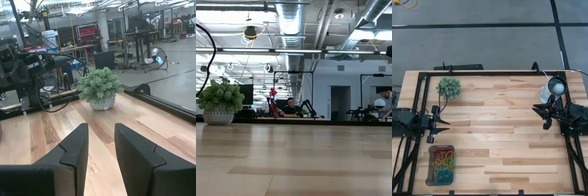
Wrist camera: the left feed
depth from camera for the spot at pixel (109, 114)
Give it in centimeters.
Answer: 59.2
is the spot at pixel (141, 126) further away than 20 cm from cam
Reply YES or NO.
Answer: YES.
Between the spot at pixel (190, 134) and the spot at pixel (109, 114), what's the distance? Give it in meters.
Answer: 0.247
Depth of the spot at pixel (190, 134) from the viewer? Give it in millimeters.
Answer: 424
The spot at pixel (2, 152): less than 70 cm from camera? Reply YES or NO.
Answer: YES.
